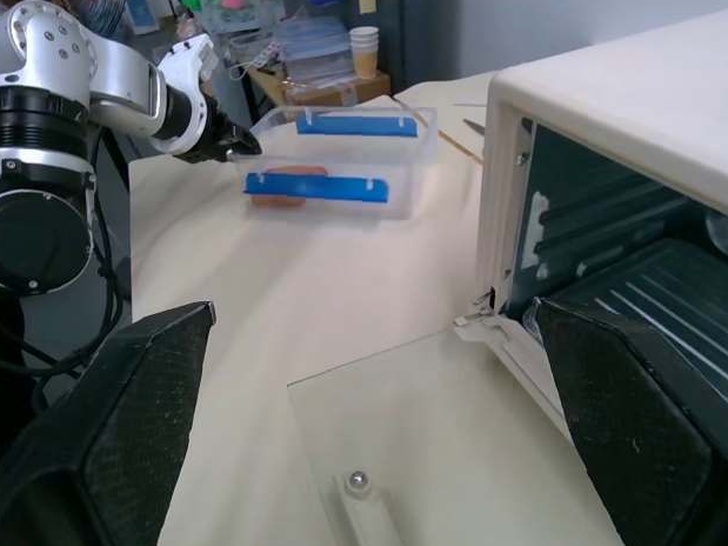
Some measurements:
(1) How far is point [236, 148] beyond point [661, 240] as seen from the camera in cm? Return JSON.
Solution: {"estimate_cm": 14.4}
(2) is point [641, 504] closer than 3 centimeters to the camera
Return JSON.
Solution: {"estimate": false}
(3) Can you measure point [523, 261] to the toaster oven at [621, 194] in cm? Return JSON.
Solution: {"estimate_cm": 7.2}
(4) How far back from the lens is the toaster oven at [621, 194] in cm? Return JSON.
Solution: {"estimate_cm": 28.8}
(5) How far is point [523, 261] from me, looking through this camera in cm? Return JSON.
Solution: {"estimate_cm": 29.4}
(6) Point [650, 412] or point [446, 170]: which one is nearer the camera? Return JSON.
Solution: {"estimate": "point [650, 412]"}
